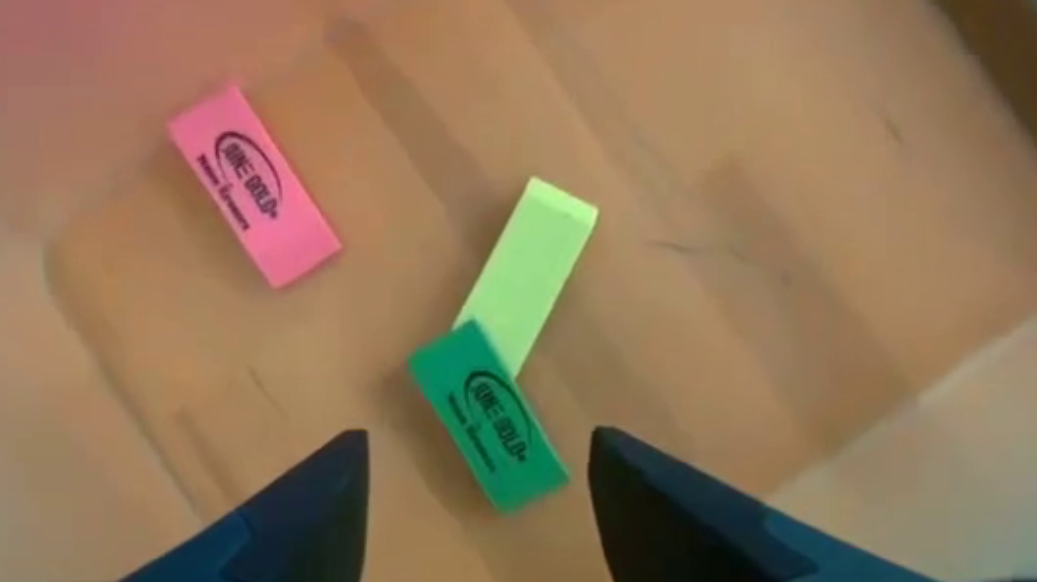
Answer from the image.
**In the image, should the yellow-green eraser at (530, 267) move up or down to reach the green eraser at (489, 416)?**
down

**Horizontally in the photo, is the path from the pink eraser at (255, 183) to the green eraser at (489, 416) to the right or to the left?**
right

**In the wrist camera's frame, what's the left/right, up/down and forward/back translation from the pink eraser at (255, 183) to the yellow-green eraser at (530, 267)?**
right 6.9 cm, down 2.1 cm, back 0.1 cm

